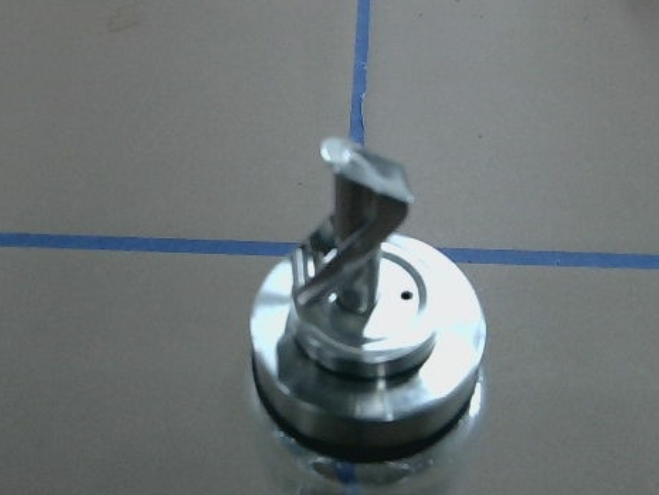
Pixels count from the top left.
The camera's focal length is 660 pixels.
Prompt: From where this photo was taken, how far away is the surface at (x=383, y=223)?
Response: 4.5 inches.

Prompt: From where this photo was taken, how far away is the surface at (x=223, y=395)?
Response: 12.3 inches.

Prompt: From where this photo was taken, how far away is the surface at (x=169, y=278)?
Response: 14.0 inches.

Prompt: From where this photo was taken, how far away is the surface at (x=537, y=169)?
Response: 16.1 inches.

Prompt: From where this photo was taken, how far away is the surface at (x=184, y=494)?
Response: 11.1 inches.

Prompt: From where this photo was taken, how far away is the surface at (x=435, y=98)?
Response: 17.9 inches.

